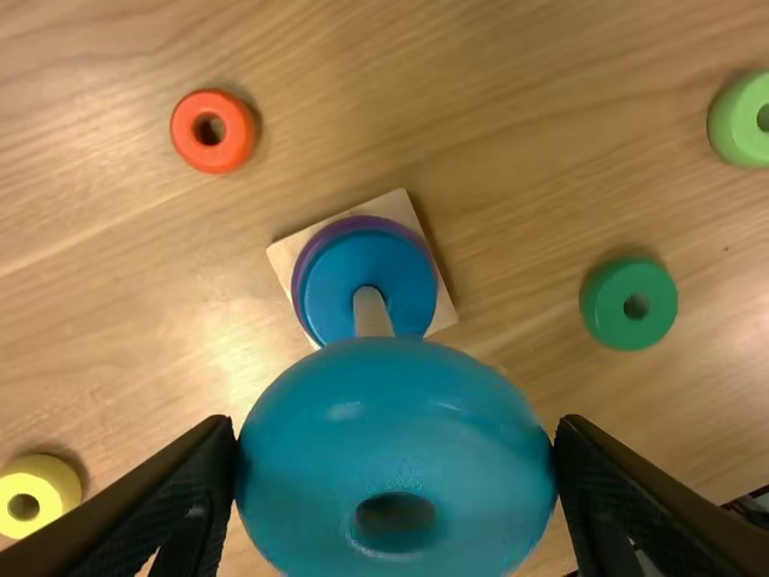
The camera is 280 mm above the table.
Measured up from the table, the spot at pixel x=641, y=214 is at 0 mm.
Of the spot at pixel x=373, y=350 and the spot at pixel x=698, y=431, the spot at pixel x=698, y=431 is lower.
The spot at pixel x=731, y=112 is 19 mm above the table.
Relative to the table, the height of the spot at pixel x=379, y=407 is 205 mm.
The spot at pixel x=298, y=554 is 202 mm above the table.
